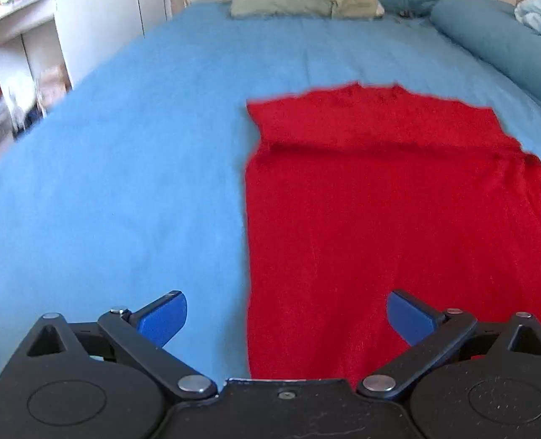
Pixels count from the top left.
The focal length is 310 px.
- How far does the camera sit from the spot at pixel (254, 393), in metres? Answer in JSON.
- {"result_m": 0.059}
- What depth would a depth sensor at the camera report for the spot at pixel (281, 173), in metres? Answer in JSON.
- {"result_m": 0.350}
- What depth would a depth sensor at the camera report for the spot at pixel (189, 23), in metres? Answer in JSON.
- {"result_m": 1.043}
- How much distance separates the camera from the spot at pixel (298, 250), in metres? Answer in JSON.
- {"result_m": 0.273}
- I want to know how far the spot at pixel (95, 19) is from the camera. Measure in metres. Answer in JSON.
- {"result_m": 0.891}
- What's the camera's distance to the spot at pixel (56, 95), in metres? Answer in JSON.
- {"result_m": 0.828}
- How far off is the spot at pixel (359, 219) from whoever took this picture, in metres? Answer in JSON.
- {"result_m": 0.296}
